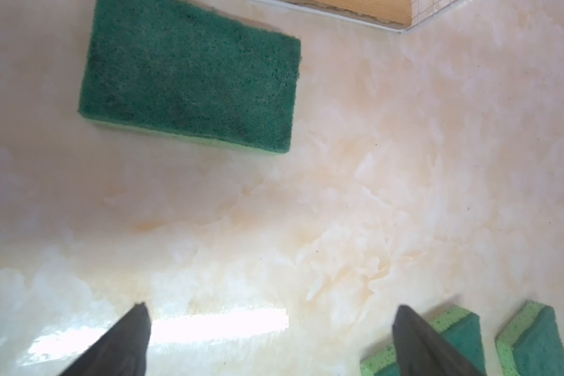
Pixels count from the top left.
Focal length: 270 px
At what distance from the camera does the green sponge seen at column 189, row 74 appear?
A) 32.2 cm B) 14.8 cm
B

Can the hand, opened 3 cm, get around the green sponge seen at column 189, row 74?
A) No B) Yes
A

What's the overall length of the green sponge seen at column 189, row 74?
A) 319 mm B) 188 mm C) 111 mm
C

